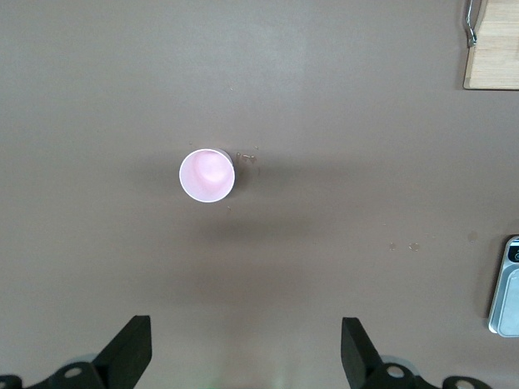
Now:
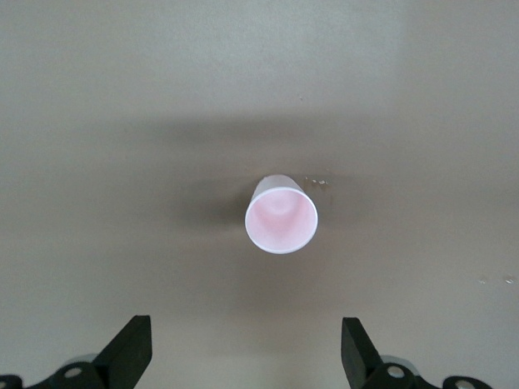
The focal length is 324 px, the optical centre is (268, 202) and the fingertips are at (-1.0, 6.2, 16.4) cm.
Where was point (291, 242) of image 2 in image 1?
[216, 195]
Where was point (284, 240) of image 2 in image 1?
[210, 193]
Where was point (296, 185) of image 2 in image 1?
[223, 153]
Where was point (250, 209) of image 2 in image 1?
[183, 164]
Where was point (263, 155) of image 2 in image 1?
[204, 133]
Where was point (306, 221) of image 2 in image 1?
[229, 180]
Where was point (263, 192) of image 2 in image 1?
[194, 151]
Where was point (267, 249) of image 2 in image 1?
[198, 199]
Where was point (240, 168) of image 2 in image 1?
[186, 143]
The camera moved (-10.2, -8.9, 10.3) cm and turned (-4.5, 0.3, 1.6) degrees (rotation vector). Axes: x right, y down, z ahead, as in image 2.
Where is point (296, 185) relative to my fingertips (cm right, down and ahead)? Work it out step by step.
Same point in image 1: (223, 153)
Lens distortion: small
Without the rotation = (223, 153) rotated by (4.5, -0.3, -1.6) degrees = (219, 128)
Shift in x = 219 - 296 = -77 px
Pixels from centre = 219 - 268 = -49 px
Depth = (focal length * move right - pixels from centre * move ahead) / shift = (324 * (-10.2) - (-49) * 10.3) / (-77) = (-3304.8 - (-504.7)) / (-77) = -2800.1 / (-77) = 36.4 cm
Right of the camera = (x - centre x) * depth / focal length = (296 - 268) * 36.4 / 324 = 3.1 cm
Down from the camera = (y - centre y) * depth / focal length = (185 - 202) * 36.4 / 324 = -1.9 cm
Offset = (right, down, depth) - fingertips = (3.1, -1.9, 36.4) - (-1.0, 6.2, 16.4) = (4.1, -8.1, 20.0) cm
Between the fingers? no
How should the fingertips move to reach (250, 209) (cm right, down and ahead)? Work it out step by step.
Same point in image 1: (183, 164)
Lens distortion: small
Without the rotation = (183, 164) rotated by (4.5, -0.3, -1.6) degrees = (179, 140)
Shift in x = 179 - 250 = -71 px
Pixels from centre = 179 - 268 = -89 px
Depth = (focal length * move right - pixels from centre * move ahead) / shift = (324 * (-10.2) - (-89) * 10.3) / (-71) = (-3304.8 - (-916.7)) / (-71) = -2388.1 / (-71) = 33.6 cm
Right of the camera = (x - centre x) * depth / focal length = (250 - 268) * 33.6 / 324 = -1.9 cm
Down from the camera = (y - centre y) * depth / focal length = (209 - 202) * 33.6 / 324 = 0.7 cm
Offset = (right, down, depth) - fingertips = (-1.9, 0.7, 33.6) - (-1.0, 6.2, 16.4) = (-0.9, -5.5, 17.2) cm
Between the fingers? no
